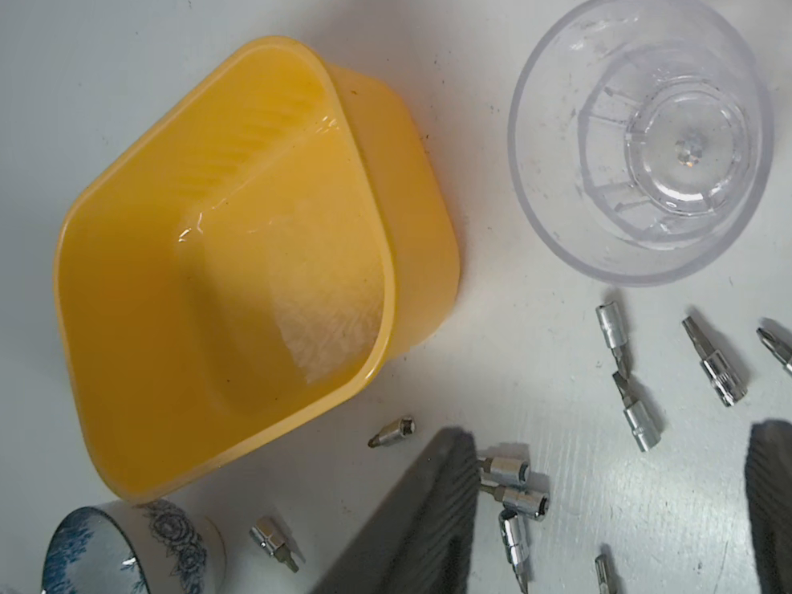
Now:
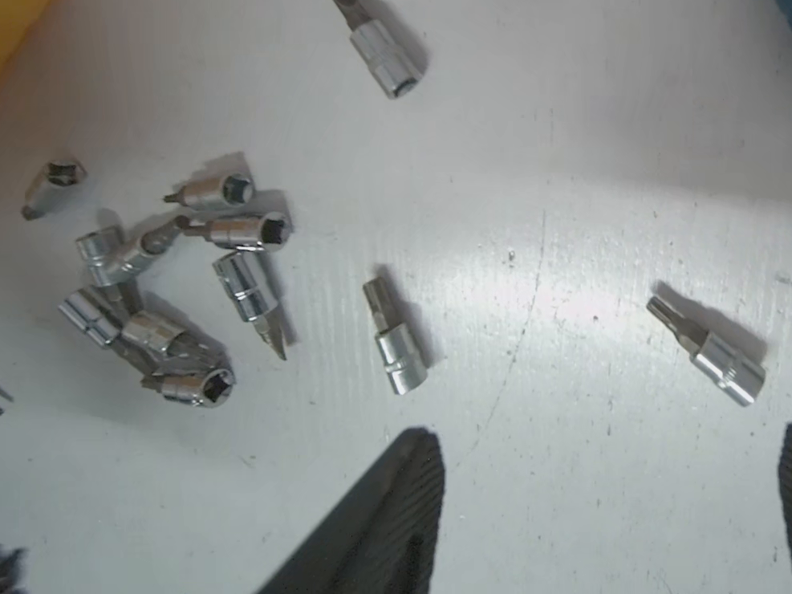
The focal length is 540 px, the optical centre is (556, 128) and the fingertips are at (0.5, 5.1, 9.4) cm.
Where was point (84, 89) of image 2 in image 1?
[434, 378]
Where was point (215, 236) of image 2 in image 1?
[505, 499]
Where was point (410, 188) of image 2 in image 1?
[638, 501]
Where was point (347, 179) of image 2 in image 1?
[596, 483]
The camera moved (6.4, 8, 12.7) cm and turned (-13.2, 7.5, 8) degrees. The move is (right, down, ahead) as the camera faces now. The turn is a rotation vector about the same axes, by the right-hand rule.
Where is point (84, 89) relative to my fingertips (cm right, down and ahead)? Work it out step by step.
In image 1: (434, 378)
Lens distortion: small
With the camera's turn undone = (434, 378) rotated by (13.2, -7.5, -8) degrees = (396, 263)
Parallax in x = 396 - 84 = 312 px
Pixels from centre = 396 - 556 = -160 px
Depth = (focal length * move right - pixels from centre * move ahead) / parallax = (540 * 6.4 - (-160) * 12.7) / 312 = (3456 - (-2032)) / 312 = 5488 / 312 = 17.6 cm
Right of the camera = (x - centre x) * depth / focal length = (84 - 556) * 17.6 / 540 = -15.4 cm
Down from the camera = (y - centre y) * depth / focal length = (89 - 128) * 17.6 / 540 = -1.3 cm
Offset = (right, down, depth) - fingertips = (-15.4, -1.3, 17.6) - (0.5, 5.1, 9.4) = (-15.9, -6.4, 8.2) cm
Between the fingers? no
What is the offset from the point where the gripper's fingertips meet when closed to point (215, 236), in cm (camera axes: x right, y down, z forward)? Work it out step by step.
In image 1: (505, 499)
Lens distortion: small
With the camera's turn undone = (505, 499) rotated by (13.2, -7.5, -8) degrees = (482, 350)
Parallax in x = 482 - 215 = 267 px
Pixels from centre = 482 - 556 = -74 px
Depth = (focal length * move right - pixels from centre * move ahead) / parallax = (540 * 6.4 - (-74) * 12.7) / 267 = (3456 - (-939.8)) / 267 = 4395.8 / 267 = 16.5 cm
Right of the camera ≈ -10.5 cm
Down from the camera ≈ 3.1 cm
Offset = (right, down, depth) - fingertips = (-10.5, 3.1, 16.5) - (0.5, 5.1, 9.4) = (-11.0, -2.0, 7.1) cm
Between the fingers? no
